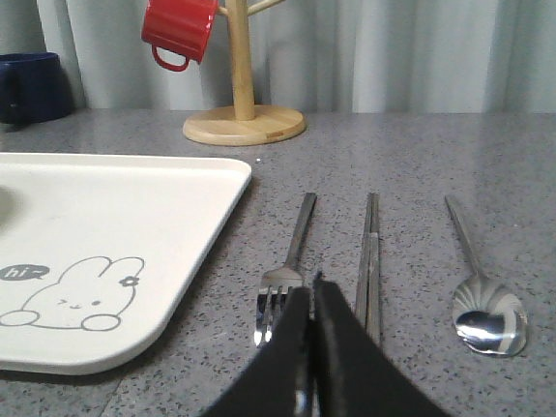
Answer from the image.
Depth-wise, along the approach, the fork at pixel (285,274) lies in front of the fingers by 5.4 inches.
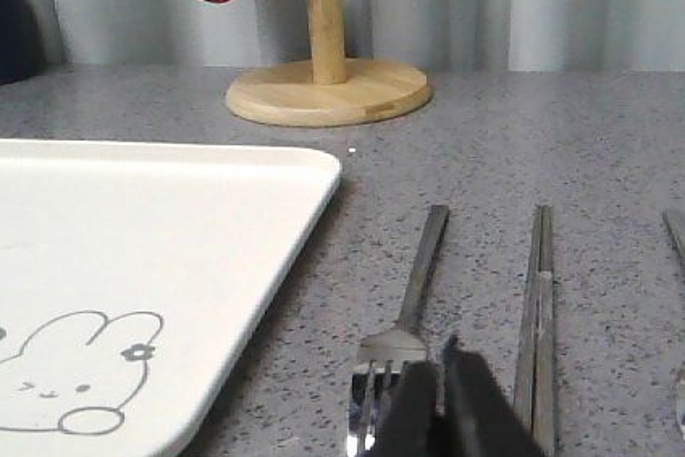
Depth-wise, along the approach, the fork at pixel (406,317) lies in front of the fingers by 7.0 inches.
